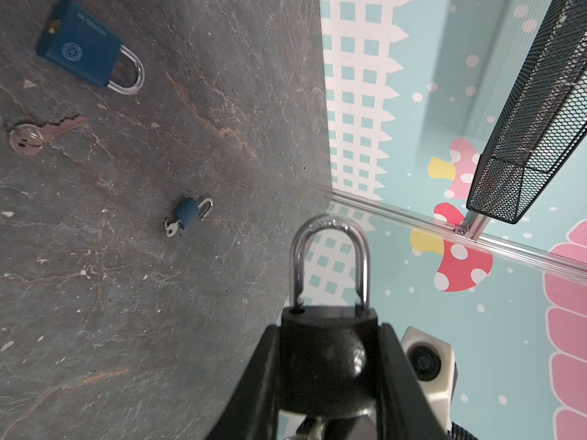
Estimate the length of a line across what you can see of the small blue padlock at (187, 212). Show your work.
True size ≈ 6.4 cm
Edge pixels: (164, 225), (212, 200)
Apparent size = sqrt((212 - 164)^2 + (225 - 200)^2) = 54 px
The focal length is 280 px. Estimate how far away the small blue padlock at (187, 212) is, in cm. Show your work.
Distance from the camera = focal length * true size / apparent size = 280 * 6.4 / 54 = 33.2 cm
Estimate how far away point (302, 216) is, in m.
0.684
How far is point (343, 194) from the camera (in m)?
0.932
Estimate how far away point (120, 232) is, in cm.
24.8
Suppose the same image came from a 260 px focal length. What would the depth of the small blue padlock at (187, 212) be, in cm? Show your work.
Distance from the camera = focal length * true size / apparent size = 260 * 6.4 / 54 = 30.8 cm
